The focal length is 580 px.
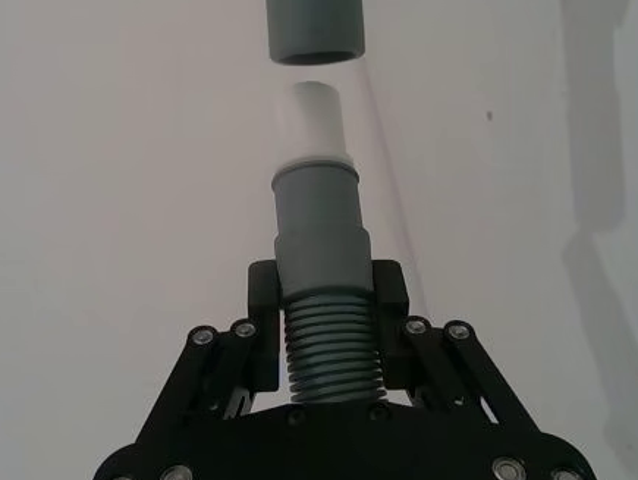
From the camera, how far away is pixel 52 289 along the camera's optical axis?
0.44 metres

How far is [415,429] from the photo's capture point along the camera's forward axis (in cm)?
9.8

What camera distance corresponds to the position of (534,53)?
7.85 inches

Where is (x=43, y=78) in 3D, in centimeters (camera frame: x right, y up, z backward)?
(-22.6, 13.2, -45.9)

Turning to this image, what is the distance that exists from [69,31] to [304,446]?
1.536 feet

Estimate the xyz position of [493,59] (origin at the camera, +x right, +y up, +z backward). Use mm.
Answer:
(68, 70, -222)

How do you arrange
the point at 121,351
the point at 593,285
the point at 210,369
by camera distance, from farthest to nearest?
the point at 121,351
the point at 593,285
the point at 210,369

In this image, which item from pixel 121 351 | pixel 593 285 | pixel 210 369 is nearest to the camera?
pixel 210 369

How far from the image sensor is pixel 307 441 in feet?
0.32

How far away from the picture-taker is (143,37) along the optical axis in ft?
1.52

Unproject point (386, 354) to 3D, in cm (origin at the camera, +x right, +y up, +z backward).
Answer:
(1.5, -2.5, -12.9)

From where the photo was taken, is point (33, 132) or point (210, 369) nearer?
point (210, 369)

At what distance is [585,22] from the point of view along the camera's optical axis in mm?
176

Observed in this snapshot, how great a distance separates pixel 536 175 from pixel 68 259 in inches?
14.34

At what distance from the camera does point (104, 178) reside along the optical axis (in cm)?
45.6

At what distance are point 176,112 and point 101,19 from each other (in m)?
0.10

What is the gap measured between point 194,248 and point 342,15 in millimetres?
329

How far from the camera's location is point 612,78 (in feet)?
0.55

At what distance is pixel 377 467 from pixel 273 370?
1.91 inches

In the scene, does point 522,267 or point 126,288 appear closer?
point 522,267

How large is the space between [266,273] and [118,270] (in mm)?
334

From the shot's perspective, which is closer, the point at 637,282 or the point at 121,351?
the point at 637,282

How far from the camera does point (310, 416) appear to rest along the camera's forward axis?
10.1 cm
